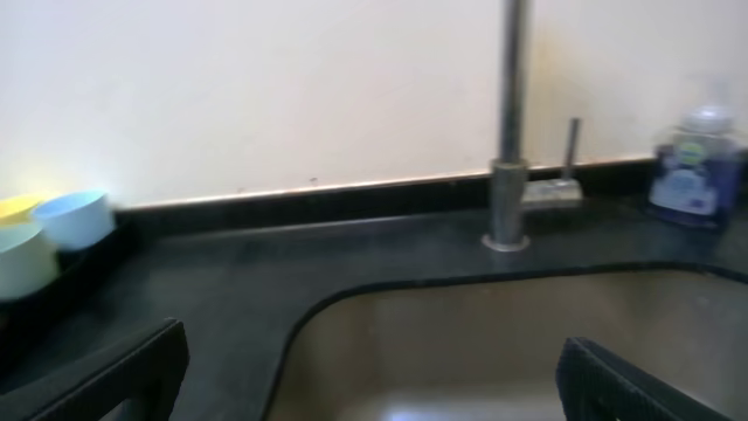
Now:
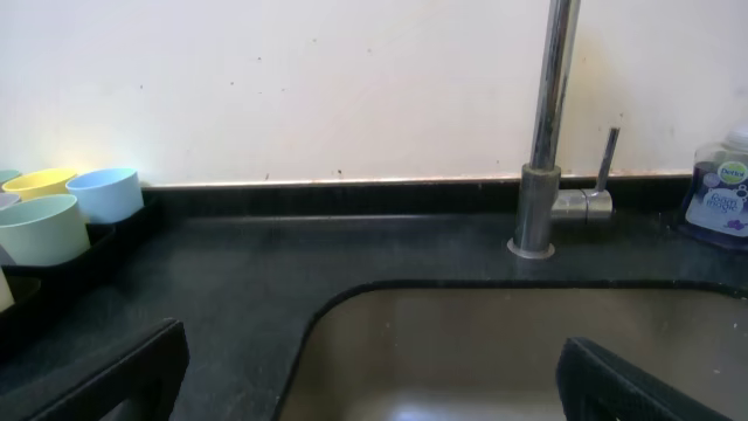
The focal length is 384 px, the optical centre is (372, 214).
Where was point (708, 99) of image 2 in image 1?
[662, 86]
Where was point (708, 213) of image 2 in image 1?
[671, 194]
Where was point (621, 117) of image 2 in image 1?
[583, 108]
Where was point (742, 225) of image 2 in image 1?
[703, 203]
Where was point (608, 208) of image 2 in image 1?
[576, 197]
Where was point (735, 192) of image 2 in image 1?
[694, 172]
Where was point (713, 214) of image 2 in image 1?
[676, 195]
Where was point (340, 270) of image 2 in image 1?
[320, 278]
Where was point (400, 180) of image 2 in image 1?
[374, 184]
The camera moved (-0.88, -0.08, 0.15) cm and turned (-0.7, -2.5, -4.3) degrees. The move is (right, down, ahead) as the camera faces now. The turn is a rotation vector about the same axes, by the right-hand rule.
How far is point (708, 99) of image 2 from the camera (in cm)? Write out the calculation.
Match in image 1: (662, 86)
Lens distortion: small
Corrected for the turn = (662, 86) rotated by (0.7, 2.5, 4.3) degrees = (700, 100)
Parallax in x = 700 - 708 = -8 px, too small to triangulate
Depth ≈ 46.0 cm
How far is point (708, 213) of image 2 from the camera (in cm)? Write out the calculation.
Match in image 1: (671, 194)
Lens distortion: small
Corrected for the turn = (671, 194) rotated by (0.7, 2.5, 4.3) degrees = (700, 212)
Parallax in x = 700 - 708 = -8 px, too small to triangulate
Depth ≈ 43.5 cm
